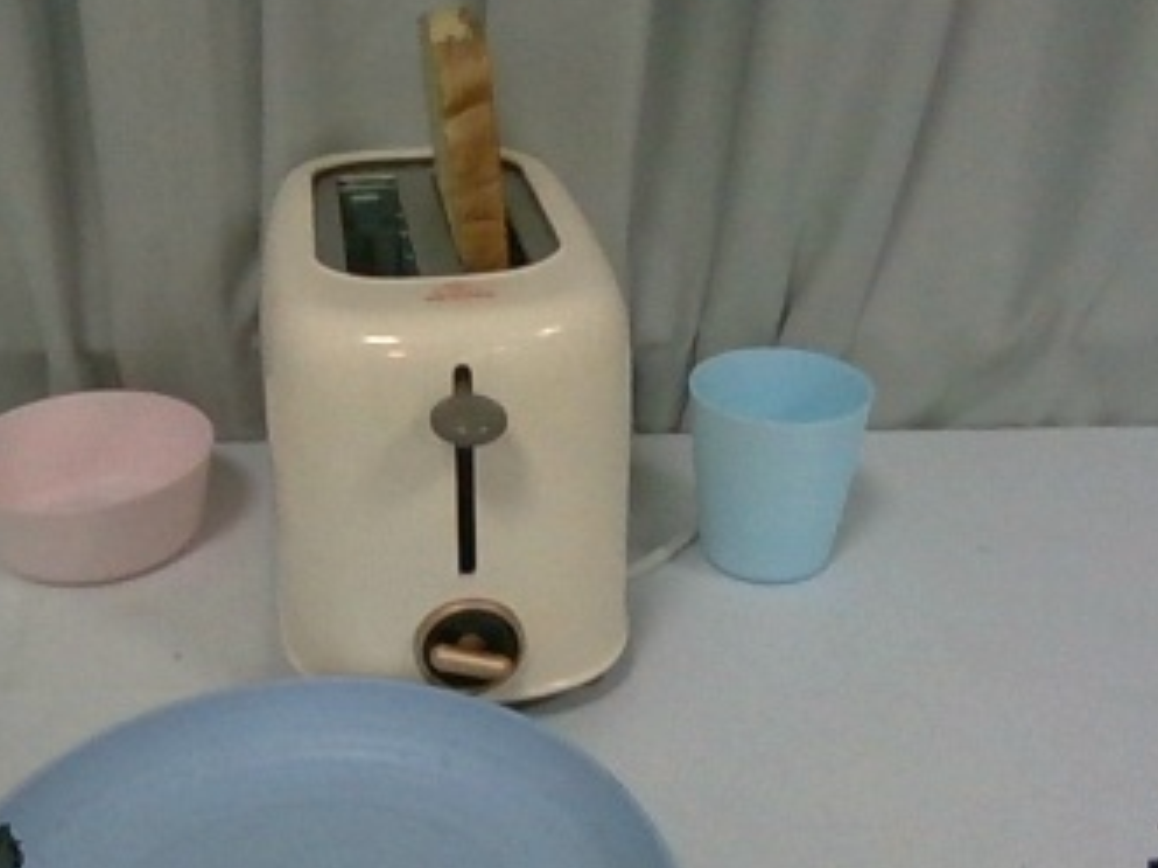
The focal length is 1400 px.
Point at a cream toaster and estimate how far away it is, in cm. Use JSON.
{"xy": [453, 407], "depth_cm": 44.6}
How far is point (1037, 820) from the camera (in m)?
0.475
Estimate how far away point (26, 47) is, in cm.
59.9
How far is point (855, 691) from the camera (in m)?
0.540
